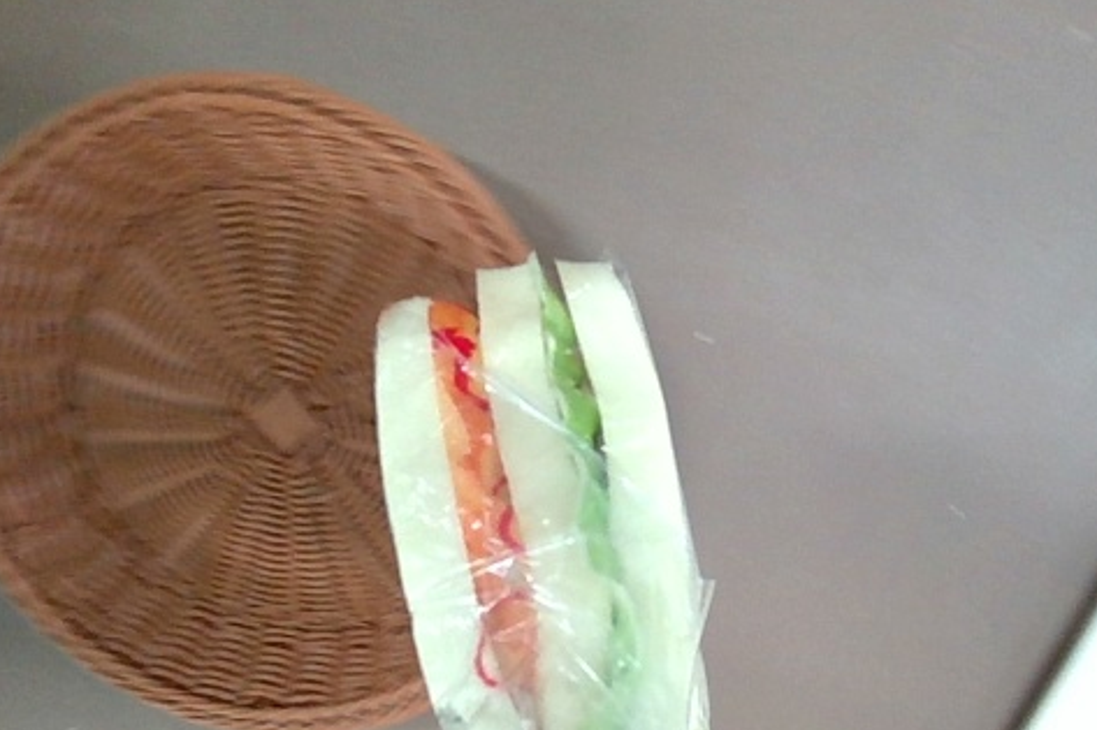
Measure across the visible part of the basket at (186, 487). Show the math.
Physical size ~ 28.5 cm
Opposite edges: (136, 694), (271, 78)
Size in the image = sqrt((271 - 136)**2 + (694 - 78)**2) = 631 px
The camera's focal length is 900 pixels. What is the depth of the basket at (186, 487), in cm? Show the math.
Distance from the camera = focal length * physical size / size in the image = 900 * 28.5 / 631 = 40.6 cm
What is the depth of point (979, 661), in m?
0.465
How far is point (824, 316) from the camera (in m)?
0.419
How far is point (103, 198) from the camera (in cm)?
38.8
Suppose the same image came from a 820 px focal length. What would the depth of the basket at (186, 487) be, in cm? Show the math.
Distance from the camera = focal length * physical size / size in the image = 820 * 28.5 / 631 = 37.0 cm
